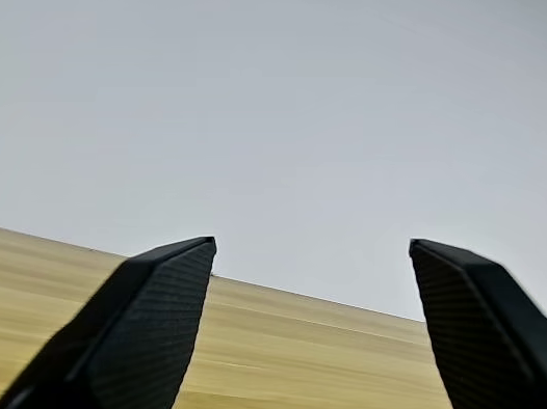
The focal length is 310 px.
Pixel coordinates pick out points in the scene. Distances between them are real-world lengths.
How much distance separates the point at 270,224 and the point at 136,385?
587 millimetres

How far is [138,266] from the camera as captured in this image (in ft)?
0.232

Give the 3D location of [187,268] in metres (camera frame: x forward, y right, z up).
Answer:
(0.084, -0.022, -0.017)

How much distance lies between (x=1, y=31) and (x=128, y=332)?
721 mm

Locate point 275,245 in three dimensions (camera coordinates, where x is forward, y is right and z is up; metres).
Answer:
(0.654, 0.004, -0.086)

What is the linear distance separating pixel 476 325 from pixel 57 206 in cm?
68.7

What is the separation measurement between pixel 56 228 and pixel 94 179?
0.112 m

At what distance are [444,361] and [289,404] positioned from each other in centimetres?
32.0

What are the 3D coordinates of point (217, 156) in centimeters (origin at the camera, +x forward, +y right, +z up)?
(62.3, -10.6, 9.3)

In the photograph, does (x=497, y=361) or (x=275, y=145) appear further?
(x=275, y=145)

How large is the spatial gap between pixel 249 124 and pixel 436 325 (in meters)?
0.583

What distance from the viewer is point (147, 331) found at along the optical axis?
66 mm

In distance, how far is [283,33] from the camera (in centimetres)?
60.9

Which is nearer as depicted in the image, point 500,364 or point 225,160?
point 500,364

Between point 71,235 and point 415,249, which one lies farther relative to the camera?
point 71,235

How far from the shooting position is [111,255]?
0.616m

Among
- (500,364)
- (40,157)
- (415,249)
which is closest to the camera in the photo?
(500,364)

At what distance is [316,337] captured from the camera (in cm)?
52.7

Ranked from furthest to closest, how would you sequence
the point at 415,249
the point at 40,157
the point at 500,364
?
1. the point at 40,157
2. the point at 415,249
3. the point at 500,364

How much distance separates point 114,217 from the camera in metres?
0.615

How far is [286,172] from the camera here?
637 millimetres

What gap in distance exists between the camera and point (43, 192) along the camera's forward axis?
23.44 inches

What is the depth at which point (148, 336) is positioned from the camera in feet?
0.217
